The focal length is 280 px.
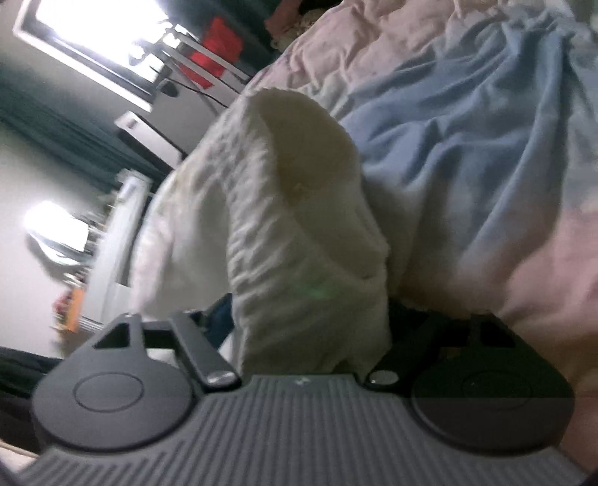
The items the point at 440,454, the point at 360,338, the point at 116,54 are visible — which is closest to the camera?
the point at 440,454

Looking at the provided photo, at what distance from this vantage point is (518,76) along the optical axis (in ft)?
0.412

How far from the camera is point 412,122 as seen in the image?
18.6cm

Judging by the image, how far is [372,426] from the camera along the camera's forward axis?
0.045m

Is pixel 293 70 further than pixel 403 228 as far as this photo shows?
Yes

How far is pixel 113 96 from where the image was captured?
124.8cm

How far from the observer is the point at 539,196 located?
10.3cm

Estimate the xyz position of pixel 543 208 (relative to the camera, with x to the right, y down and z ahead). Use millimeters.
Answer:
(117, -14, 99)

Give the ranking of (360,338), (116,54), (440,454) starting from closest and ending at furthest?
(440,454) < (360,338) < (116,54)

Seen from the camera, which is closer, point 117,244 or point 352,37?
point 352,37

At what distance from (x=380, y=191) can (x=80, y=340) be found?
4.406 ft

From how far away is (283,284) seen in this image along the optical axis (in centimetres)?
9.6

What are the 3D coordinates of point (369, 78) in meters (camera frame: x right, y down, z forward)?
(0.064, -0.160, 0.243)

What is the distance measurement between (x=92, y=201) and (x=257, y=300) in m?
2.190

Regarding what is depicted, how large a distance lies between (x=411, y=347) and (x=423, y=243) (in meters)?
0.084

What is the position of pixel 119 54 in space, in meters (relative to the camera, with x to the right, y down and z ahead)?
(-1.069, -1.056, 1.071)

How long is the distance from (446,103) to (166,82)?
1595 mm

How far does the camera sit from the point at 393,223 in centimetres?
15.5

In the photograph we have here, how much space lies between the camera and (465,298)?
0.375 ft

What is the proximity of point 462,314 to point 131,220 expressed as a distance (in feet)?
5.553

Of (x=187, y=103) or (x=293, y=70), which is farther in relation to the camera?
(x=187, y=103)

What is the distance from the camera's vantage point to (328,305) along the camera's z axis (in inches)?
3.80

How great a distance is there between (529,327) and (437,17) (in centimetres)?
30.4
